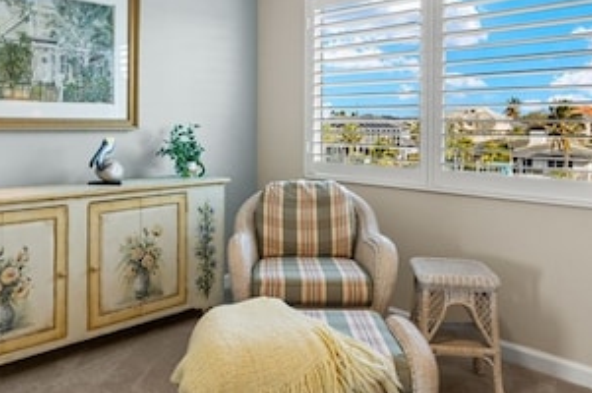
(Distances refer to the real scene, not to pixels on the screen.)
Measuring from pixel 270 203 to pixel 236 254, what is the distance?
1.50 feet

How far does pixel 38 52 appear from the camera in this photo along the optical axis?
2.85m

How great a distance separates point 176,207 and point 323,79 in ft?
4.44

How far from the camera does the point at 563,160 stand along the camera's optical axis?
2.68 m

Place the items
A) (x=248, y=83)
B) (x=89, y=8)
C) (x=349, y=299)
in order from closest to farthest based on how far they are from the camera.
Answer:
(x=349, y=299) < (x=89, y=8) < (x=248, y=83)

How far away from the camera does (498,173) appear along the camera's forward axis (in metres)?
2.90

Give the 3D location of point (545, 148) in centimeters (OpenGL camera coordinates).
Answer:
(124, 25, -272)

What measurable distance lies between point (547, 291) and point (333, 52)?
192 cm

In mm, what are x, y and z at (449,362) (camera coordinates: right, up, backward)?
(791, -844, -2977)

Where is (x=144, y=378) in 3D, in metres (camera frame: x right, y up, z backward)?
(-0.73, -0.85, -2.67)

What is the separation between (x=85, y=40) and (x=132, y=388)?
191 centimetres

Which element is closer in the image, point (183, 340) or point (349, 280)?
point (349, 280)

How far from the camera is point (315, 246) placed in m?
2.91

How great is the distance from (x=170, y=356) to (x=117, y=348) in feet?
1.07

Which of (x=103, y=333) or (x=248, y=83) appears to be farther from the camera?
(x=248, y=83)

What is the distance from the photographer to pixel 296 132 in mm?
3863

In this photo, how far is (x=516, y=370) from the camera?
286 centimetres

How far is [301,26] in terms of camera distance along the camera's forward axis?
3.73 metres

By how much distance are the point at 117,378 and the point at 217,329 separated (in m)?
1.13

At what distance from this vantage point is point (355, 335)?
1.97 meters

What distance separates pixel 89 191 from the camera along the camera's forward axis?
275 cm

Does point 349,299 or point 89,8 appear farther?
point 89,8

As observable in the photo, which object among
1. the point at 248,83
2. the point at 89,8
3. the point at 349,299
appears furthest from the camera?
the point at 248,83
